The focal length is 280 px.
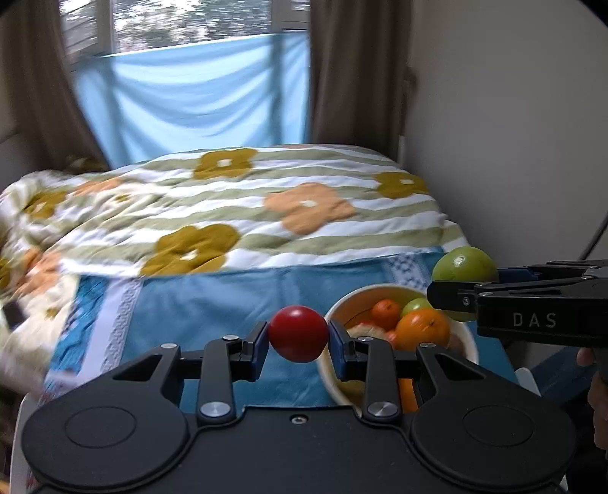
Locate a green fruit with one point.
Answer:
[418,305]

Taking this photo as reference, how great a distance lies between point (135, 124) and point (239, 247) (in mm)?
1191

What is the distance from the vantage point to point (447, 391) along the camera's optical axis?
0.213 ft

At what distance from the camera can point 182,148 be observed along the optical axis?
56.46 inches

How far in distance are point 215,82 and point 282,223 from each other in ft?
3.33

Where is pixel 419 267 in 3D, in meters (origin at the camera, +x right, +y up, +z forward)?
(0.198, -0.006, 0.437)

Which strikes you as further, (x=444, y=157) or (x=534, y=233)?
(x=444, y=157)

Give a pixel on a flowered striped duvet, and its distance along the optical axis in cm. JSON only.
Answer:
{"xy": [266, 205], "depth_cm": 89.7}

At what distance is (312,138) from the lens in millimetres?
1451

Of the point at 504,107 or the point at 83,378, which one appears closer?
the point at 83,378

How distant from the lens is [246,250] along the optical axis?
29.51 inches

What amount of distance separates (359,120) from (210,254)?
1119 mm

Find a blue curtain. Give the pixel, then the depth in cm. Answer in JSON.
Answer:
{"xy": [198, 103], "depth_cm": 129.3}

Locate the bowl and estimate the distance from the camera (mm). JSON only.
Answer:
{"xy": [340, 304], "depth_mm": 346}

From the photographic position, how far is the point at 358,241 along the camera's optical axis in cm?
79.6

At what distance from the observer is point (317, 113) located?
1.33 metres

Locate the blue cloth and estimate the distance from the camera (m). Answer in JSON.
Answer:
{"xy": [213, 300], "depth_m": 0.388}

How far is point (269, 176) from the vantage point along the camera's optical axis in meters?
1.05

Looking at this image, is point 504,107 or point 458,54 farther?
point 458,54

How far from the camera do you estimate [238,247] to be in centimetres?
76.0

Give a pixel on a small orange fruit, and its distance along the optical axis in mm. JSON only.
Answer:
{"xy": [386, 314], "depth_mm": 338}

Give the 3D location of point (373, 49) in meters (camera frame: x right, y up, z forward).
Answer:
(0.370, 1.071, 1.080)

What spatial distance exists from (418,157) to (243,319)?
50.00 inches
